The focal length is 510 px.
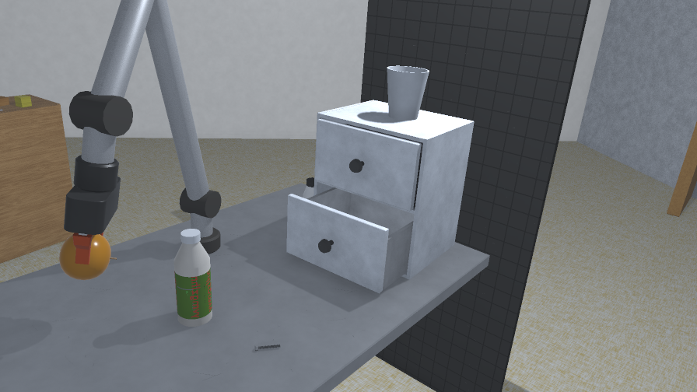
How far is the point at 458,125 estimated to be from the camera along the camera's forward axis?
1.050m

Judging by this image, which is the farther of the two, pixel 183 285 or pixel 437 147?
pixel 437 147

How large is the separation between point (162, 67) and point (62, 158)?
1.840m

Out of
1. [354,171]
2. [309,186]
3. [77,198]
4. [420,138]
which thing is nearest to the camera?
[77,198]

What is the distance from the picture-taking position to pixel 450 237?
1174 millimetres

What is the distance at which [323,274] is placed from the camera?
3.419 ft

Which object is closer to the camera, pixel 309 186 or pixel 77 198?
pixel 77 198

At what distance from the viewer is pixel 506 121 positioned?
52.98 inches

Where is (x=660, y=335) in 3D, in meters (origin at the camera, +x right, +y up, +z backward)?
(1.288, -0.577, -2.128)

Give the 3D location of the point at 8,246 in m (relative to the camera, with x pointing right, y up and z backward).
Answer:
(-1.525, -0.225, -2.312)

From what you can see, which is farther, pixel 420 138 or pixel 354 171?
pixel 354 171

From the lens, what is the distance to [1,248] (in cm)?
228.6

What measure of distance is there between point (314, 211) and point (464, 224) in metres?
0.638

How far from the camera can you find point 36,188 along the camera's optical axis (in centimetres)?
234.9

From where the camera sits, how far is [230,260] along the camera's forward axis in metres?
1.069

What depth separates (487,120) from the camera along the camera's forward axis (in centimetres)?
137.9

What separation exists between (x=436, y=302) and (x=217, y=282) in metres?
0.428

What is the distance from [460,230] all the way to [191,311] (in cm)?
89.8

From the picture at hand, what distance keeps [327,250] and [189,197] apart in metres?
0.306

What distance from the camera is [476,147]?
1420 mm

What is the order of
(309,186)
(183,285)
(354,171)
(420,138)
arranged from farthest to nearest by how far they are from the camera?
(309,186) → (354,171) → (420,138) → (183,285)

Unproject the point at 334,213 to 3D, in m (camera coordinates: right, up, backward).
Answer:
(-0.026, -0.034, -0.987)

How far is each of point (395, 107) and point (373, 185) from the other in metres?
0.171
